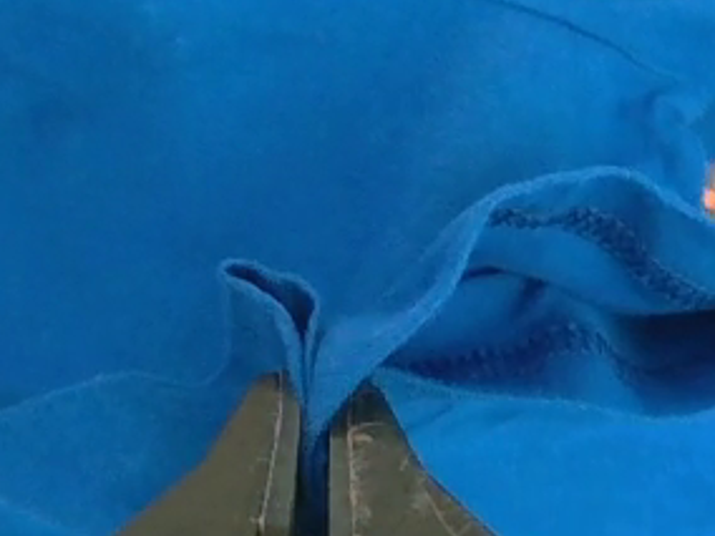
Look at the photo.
depth from camera for point (600, 270)
170 millimeters.
depth from camera for point (91, 225)
222 millimeters.
depth from camera for point (303, 441)
124 millimeters.
depth from camera for point (278, 164)
229 millimeters.
depth from camera for point (338, 109)
231 millimeters.
depth from camera for point (411, 469)
107 millimeters.
does point (122, 340) sit further than 98 millimeters away from the lens
Yes.
